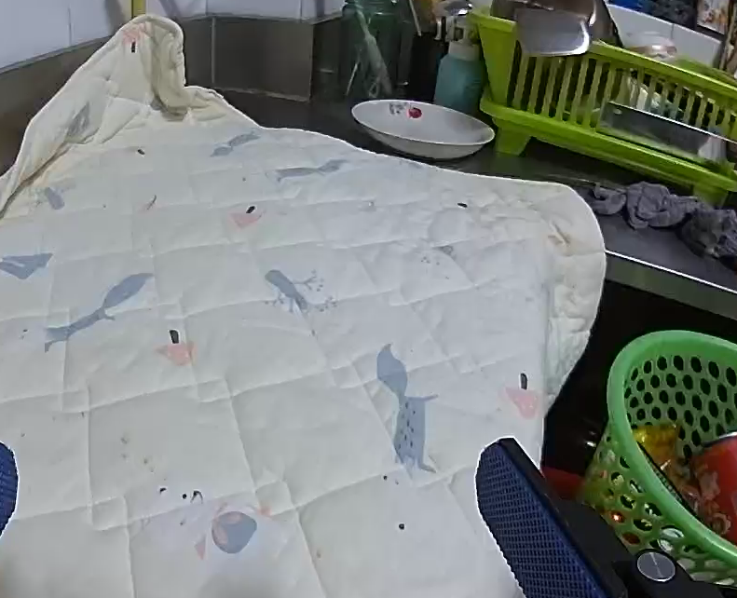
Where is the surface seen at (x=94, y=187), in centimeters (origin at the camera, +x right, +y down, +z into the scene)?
(-25.5, -10.6, 49.0)

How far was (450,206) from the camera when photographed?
0.544 meters

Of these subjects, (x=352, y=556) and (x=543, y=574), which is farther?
(x=352, y=556)

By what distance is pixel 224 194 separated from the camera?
1.658ft

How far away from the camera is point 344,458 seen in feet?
0.925

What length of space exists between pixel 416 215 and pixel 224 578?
0.372 metres

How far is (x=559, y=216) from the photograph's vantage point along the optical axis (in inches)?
21.59

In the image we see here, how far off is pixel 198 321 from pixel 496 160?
49.3 centimetres

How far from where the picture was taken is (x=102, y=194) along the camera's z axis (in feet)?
1.577

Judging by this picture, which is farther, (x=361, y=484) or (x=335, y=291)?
(x=335, y=291)

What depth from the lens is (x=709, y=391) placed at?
513 millimetres

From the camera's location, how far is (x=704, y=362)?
0.502 metres

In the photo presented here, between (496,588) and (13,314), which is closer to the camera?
(496,588)

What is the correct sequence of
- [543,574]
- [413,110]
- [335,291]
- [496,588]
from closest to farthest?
1. [543,574]
2. [496,588]
3. [335,291]
4. [413,110]

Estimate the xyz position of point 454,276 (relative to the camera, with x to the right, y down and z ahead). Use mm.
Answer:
(66, -17, 438)

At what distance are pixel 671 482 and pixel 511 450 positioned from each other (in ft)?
1.479

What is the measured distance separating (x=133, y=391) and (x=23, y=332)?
0.093 meters

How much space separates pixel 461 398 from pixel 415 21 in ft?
2.410

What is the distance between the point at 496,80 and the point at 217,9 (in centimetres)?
44.8

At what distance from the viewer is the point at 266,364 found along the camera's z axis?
0.329 metres

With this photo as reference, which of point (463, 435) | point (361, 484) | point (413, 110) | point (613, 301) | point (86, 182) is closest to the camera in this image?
point (361, 484)

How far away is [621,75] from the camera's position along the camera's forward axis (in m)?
0.642

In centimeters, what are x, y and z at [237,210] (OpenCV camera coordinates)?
(-11.2, -7.6, 48.2)
